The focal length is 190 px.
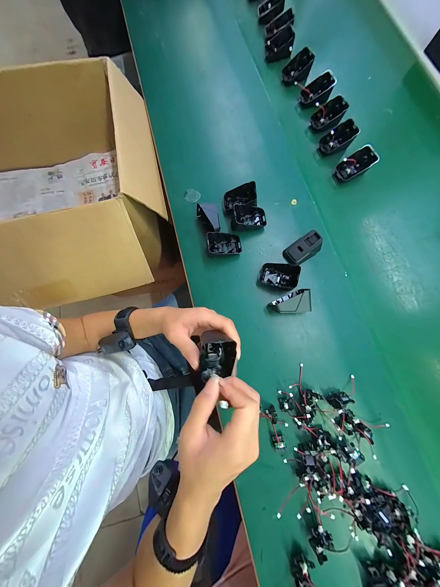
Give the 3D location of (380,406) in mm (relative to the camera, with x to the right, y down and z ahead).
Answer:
(268, 188, 313)

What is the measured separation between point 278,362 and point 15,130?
0.93 metres

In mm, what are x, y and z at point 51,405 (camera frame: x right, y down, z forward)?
(-212, 140, 236)

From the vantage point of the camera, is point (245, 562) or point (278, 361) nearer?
point (278, 361)

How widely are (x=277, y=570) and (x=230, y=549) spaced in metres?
0.51

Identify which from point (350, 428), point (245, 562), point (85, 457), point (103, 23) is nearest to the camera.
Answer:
point (85, 457)

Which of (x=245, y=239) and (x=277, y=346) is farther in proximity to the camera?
(x=245, y=239)

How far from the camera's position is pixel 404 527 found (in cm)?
26.5

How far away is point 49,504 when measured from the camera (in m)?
0.19

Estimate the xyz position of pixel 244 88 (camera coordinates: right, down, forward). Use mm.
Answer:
(60, -513, 469)

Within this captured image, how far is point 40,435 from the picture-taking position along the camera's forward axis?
212 mm

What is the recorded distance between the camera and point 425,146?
25.34 inches

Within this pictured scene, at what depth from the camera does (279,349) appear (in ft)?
1.13

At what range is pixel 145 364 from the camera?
0.43 meters

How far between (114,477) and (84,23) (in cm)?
147.5

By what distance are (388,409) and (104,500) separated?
0.44m

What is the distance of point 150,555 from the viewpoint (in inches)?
10.10

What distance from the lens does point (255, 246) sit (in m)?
0.39

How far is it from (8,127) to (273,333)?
895 millimetres

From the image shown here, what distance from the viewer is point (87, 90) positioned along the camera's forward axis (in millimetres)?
472

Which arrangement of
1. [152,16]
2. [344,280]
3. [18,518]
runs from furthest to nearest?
[152,16] → [344,280] → [18,518]

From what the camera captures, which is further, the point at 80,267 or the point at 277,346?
the point at 80,267

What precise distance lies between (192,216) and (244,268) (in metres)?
0.17
